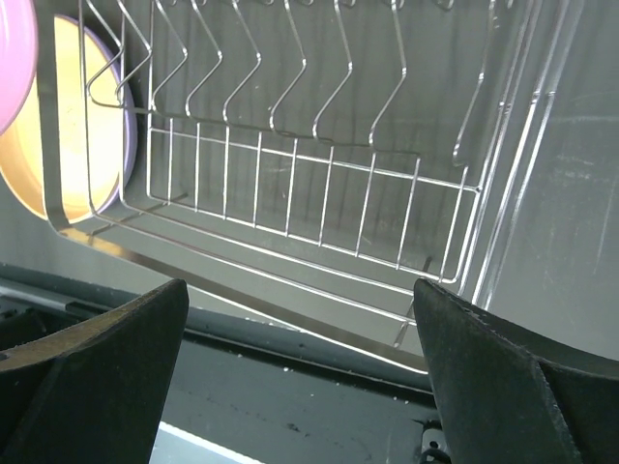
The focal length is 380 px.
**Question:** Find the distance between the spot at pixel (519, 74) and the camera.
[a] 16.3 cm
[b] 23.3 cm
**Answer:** b

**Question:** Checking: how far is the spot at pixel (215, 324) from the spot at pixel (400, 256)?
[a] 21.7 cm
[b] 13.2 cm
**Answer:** a

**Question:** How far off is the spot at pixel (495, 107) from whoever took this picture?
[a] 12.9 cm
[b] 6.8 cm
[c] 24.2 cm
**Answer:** c

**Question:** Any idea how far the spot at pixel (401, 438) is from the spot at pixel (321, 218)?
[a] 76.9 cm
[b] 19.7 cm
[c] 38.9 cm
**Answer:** b

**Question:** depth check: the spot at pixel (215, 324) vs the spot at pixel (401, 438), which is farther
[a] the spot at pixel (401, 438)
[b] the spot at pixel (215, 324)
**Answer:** b

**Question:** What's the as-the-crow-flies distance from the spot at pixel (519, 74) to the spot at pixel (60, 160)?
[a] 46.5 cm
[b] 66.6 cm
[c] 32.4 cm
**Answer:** c

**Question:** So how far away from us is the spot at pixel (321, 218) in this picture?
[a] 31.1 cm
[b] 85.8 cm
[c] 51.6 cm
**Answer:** a

